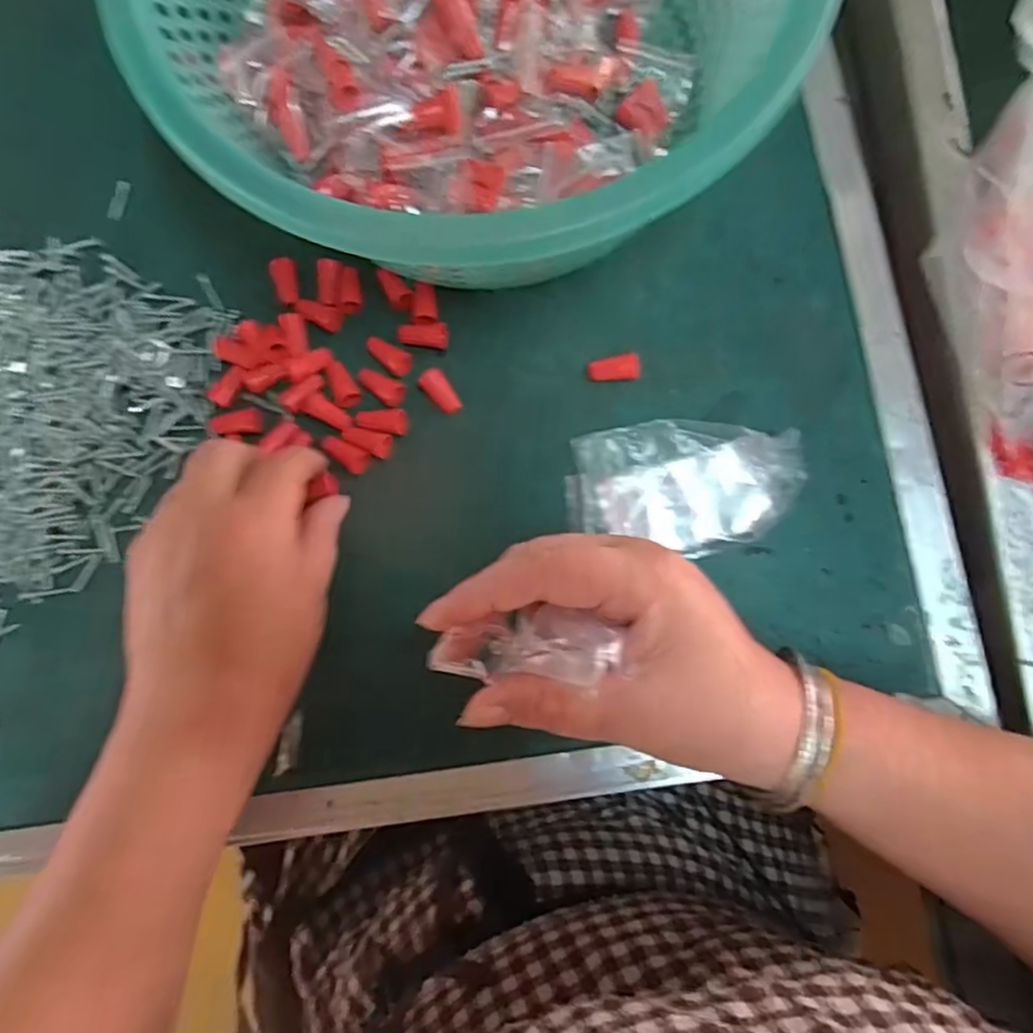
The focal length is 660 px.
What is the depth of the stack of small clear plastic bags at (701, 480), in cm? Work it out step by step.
Edge pixels: (565, 477), (797, 497)
Physical span ≈ 11.0 cm
Span in the image = √((797 − 565)² + (497 − 477)²) = 233 px
Distance from the camera = focal length × physical span / span in the image = 660 × 11.0 / 233 = 31.2 cm
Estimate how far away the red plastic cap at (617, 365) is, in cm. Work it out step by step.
Edge pixels: (586, 369), (641, 366)
Physical span ≈ 2.7 cm
Span in the image = √((641 − 586)² + (369 − 366)²) = 55 px
Distance from the camera = focal length × physical span / span in the image = 660 × 2.7 / 55 = 32.4 cm
